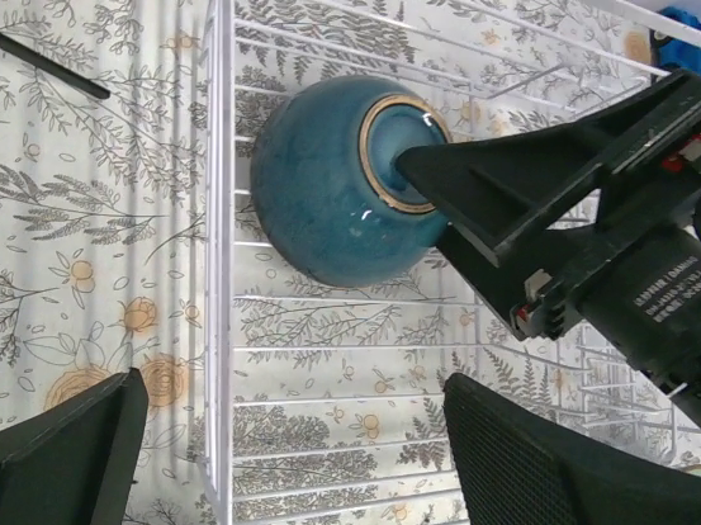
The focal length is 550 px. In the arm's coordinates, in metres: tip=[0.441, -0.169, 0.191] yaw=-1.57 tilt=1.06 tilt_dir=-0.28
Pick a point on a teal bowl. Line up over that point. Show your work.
Teal bowl: at (350, 222)
Where the gripper would land: (156, 375)
Error right in the image ≈ 0.075 m
Error up in the image ≈ 0.077 m
Image right, in the arm's axes = (cos(yaw), sin(yaw)) = (cos(-1.57), sin(-1.57)) = (0.001, -1.000)
Image up, in the arm's axes = (-sin(yaw), cos(yaw)) = (1.000, 0.001)
Move = error right × image right + error up × image up = 0.075 × (0.001, -1.000) + 0.077 × (1.000, 0.001) = (0.077, -0.075) m
Goal = tip + move = (0.441, -0.169) + (0.077, -0.075) = (0.518, -0.244) m
Length of the move = √(0.077² + (-0.075)²) = 0.107 m
Lined up before moving (within 0.02 m)? 0.107 ≥ 0.02, so no
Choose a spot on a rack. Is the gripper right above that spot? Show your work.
Rack: at (279, 47)
Where the gripper would land: (156, 375)
Error right in the image ≈ 0.068 m
Error up in the image ≈ 0.211 m
Image right, in the arm's axes = (cos(yaw), sin(yaw)) = (cos(-1.57), sin(-1.57)) = (0.001, -1.000)
Image up, in the arm's axes = (-sin(yaw), cos(yaw)) = (1.000, 0.001)
Move = error right × image right + error up × image up = 0.068 × (0.001, -1.000) + 0.211 × (1.000, 0.001) = (0.211, -0.068) m
Goal = tip + move = (0.441, -0.169) + (0.211, -0.068) = (0.652, -0.237) m
Length of the move = √(0.211² + (-0.068)²) = 0.222 m
Lined up (within 0.02 m)? 0.222 ≥ 0.02, so no
